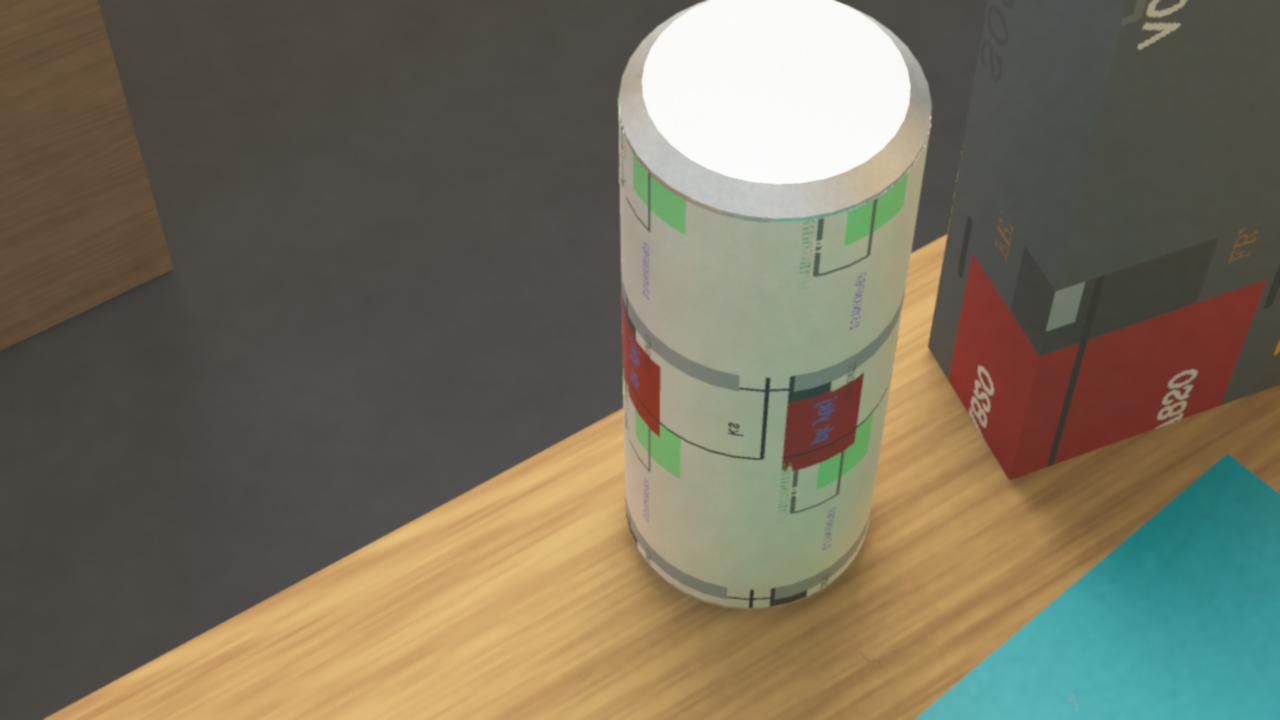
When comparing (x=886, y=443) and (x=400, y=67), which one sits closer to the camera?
(x=886, y=443)

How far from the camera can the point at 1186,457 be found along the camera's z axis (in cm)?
47.3

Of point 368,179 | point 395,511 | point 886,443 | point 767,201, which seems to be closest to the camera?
point 767,201

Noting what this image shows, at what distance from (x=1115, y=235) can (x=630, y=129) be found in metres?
0.108

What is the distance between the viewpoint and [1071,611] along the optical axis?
45.0 cm

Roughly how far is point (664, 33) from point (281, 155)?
143.5 centimetres

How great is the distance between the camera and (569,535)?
0.462 meters

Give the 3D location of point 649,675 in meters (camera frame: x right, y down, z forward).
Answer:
(0.002, 0.065, 0.441)

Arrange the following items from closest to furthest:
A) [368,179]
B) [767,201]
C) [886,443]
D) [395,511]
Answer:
[767,201]
[886,443]
[395,511]
[368,179]

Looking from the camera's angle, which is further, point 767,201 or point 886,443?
point 886,443

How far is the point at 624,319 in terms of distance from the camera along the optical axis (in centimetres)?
40.1

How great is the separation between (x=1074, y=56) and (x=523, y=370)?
1.264m

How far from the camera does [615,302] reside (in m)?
1.669

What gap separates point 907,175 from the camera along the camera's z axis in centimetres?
35.3

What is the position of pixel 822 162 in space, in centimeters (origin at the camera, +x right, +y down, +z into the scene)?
(3.0, -3.2, 34.7)

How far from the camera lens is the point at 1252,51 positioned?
1.242ft

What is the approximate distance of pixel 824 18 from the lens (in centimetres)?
36.7

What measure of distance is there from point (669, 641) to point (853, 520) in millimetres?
47

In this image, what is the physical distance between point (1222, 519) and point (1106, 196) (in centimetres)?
10.2

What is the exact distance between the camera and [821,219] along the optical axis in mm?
346

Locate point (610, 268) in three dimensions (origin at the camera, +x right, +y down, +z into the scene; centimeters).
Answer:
(-2.3, -7.3, 168.9)

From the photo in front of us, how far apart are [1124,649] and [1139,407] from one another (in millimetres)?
55

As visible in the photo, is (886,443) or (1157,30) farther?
(886,443)
